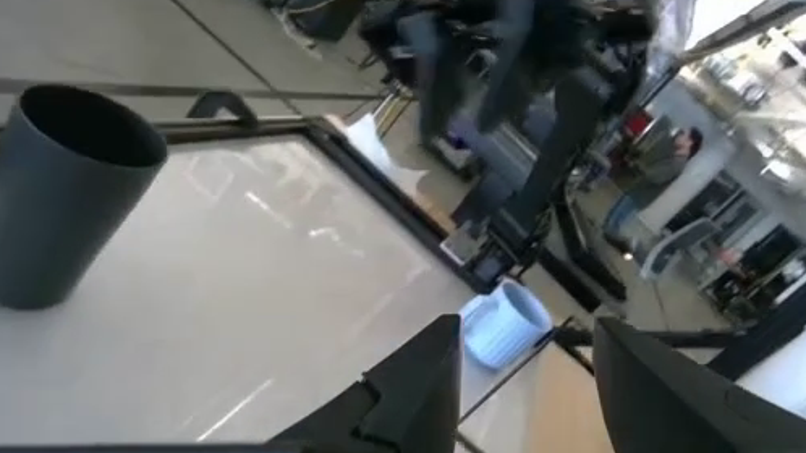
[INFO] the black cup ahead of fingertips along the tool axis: 7 in.
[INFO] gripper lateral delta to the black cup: 10 in to the left.
